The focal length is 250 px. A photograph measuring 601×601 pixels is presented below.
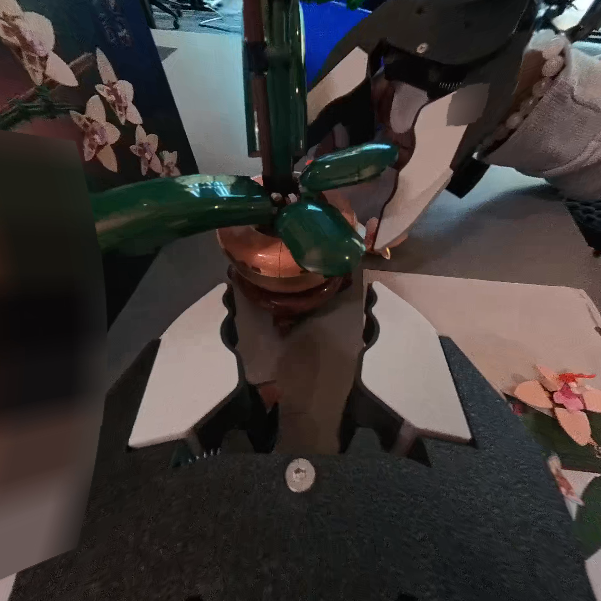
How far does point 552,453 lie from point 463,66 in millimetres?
218

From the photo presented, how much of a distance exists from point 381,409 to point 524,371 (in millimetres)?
165

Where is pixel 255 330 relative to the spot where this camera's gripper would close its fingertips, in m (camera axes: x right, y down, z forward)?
(-0.033, 0.030, 0.038)

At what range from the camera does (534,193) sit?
26.5 cm

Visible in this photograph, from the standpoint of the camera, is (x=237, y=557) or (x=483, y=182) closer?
(x=237, y=557)

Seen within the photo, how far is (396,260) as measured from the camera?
216mm

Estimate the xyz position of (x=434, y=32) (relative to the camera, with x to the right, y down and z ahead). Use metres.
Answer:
(0.073, -0.147, 0.138)

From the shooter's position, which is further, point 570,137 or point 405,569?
point 570,137

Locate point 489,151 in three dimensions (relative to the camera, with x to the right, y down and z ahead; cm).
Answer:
(16.0, -12.6, 21.3)

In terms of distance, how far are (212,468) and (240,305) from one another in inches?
5.80

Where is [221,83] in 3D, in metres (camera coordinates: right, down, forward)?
(-0.124, -0.342, 0.397)

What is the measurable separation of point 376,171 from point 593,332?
210mm

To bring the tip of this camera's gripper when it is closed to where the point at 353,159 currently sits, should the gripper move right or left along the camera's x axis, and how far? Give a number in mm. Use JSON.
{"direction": "right", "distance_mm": 24}

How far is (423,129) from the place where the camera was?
14.0cm

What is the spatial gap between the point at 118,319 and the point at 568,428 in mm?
293

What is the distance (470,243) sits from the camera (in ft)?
0.748

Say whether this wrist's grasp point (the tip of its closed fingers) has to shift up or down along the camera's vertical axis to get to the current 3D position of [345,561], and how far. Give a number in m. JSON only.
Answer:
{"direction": "down", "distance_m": 0.050}

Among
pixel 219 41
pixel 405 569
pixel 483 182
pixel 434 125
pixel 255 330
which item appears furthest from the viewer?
pixel 219 41

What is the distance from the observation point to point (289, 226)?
112 millimetres

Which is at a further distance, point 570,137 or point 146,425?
point 570,137

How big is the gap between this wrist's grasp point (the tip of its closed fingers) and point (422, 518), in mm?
113

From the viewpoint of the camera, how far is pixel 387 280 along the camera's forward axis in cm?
20.6

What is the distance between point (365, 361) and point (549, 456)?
153mm

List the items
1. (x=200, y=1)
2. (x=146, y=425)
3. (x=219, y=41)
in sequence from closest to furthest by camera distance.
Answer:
(x=146, y=425), (x=219, y=41), (x=200, y=1)

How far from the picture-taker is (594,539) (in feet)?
0.408

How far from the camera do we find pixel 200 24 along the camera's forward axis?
2.710 metres

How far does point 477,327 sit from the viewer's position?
185 mm
